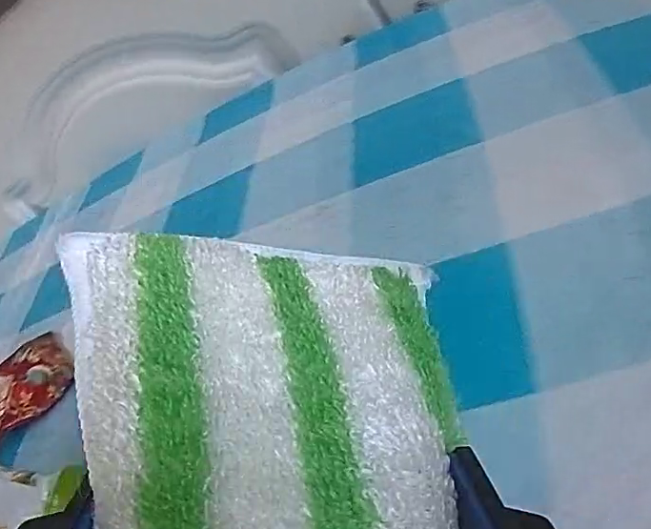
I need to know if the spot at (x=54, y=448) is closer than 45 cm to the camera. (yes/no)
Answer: yes
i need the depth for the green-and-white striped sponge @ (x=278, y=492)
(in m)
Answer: Approximately 0.091 m.
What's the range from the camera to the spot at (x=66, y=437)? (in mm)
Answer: The depth is 225 mm.
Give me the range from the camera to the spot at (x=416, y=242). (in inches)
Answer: Looks like 7.8 in.
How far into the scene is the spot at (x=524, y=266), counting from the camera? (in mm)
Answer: Close to 168 mm.
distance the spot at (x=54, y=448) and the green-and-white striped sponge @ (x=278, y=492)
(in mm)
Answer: Straight line: 176 mm.
